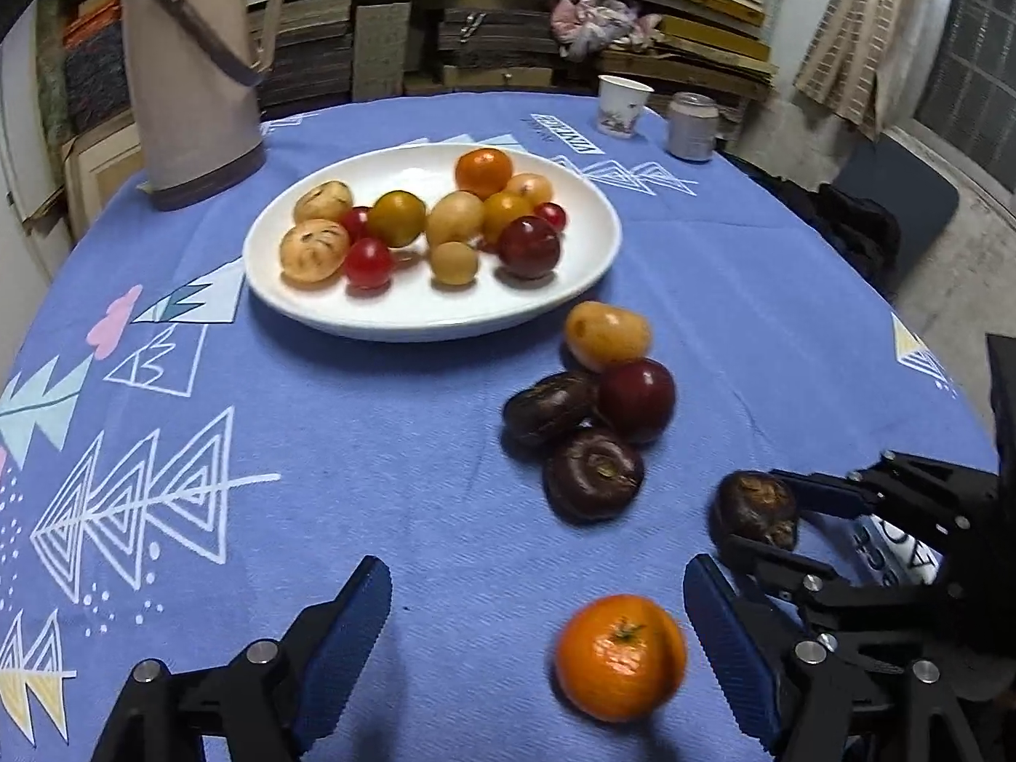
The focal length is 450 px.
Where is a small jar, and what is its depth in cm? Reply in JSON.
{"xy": [693, 126], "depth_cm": 44.4}
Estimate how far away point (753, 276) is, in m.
0.334
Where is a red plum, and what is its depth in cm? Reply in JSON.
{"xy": [637, 400], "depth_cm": 19.7}
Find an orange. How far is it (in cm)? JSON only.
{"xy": [620, 657], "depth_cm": 12.6}
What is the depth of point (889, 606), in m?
0.117
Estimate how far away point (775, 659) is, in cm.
7.0
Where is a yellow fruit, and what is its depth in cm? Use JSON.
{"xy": [606, 335], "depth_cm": 21.5}
